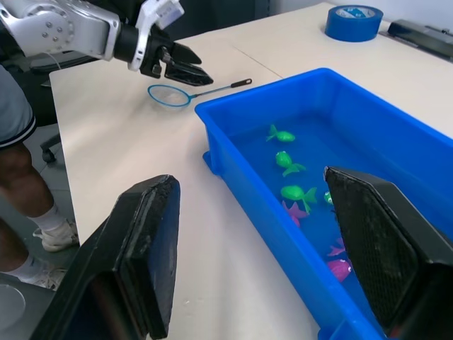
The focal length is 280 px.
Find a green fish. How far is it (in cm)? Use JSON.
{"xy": [293, 193], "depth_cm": 30.0}
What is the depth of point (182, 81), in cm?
42.4
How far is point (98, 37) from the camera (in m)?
0.35
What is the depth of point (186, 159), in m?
0.38
